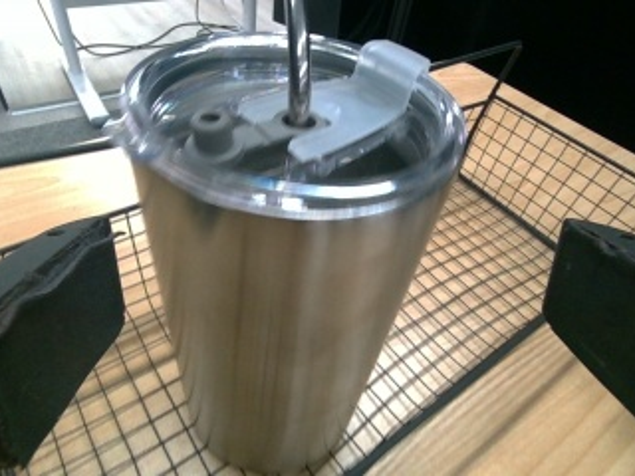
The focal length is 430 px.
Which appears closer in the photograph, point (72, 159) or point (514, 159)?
point (72, 159)

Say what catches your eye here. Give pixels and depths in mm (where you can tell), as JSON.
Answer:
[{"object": "lidded steel tumbler", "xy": [300, 268], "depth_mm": 101}, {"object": "clear lid", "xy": [282, 129]}, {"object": "metal straw", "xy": [296, 56], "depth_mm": 111}]

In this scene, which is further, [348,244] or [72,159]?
[72,159]

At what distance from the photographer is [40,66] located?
5.438ft

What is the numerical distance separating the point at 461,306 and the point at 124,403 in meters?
0.207

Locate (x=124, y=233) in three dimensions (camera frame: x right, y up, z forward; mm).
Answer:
(-130, 3, 284)

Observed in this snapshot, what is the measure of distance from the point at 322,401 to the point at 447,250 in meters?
0.196

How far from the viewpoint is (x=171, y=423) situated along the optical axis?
0.207m

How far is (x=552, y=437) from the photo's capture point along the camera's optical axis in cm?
22.9

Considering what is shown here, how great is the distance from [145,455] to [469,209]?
0.287 m

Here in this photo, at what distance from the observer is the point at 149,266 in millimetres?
274

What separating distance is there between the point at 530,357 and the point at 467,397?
0.055 metres

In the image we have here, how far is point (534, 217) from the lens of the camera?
36.1cm

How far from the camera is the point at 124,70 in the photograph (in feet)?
5.794

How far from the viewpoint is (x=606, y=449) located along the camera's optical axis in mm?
229

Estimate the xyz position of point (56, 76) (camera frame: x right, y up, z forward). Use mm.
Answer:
(-1010, 626, 1626)

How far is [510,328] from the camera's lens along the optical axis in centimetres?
27.7

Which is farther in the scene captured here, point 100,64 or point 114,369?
point 100,64
